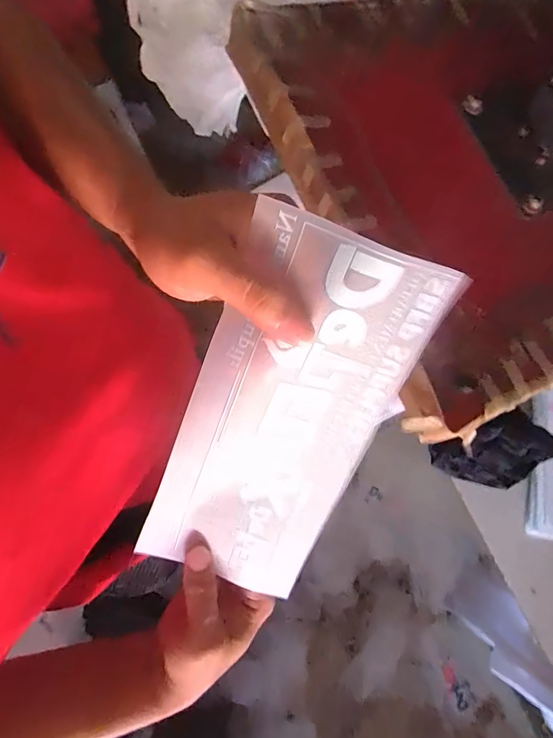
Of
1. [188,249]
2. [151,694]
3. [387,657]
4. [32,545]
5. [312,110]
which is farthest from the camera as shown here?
[387,657]

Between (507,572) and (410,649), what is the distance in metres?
0.847

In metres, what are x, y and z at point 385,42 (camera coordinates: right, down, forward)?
(0.101, -0.301, 0.385)

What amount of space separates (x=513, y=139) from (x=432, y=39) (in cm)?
12.6

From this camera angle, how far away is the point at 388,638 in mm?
1218

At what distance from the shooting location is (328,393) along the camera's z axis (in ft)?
0.747

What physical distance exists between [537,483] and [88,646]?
0.580m

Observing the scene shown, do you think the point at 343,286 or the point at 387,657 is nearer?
the point at 343,286

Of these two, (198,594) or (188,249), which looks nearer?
(188,249)

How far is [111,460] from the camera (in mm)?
265

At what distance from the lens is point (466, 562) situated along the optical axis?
1.251 m

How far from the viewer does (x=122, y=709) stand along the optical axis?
288 millimetres

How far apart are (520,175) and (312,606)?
1192mm

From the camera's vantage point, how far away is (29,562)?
214mm

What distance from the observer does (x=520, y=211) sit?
1.197ft

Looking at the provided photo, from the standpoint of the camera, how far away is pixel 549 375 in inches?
12.66

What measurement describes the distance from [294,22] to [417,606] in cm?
140.4

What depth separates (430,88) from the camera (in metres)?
0.381

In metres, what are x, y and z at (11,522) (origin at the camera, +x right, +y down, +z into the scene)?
(-0.124, 0.072, 0.195)

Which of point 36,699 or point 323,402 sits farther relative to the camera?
point 36,699

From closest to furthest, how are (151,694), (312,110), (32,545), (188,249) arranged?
(188,249) → (32,545) → (151,694) → (312,110)

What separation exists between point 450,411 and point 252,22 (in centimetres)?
36.4

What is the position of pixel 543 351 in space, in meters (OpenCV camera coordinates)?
(0.207, -0.014, 0.325)
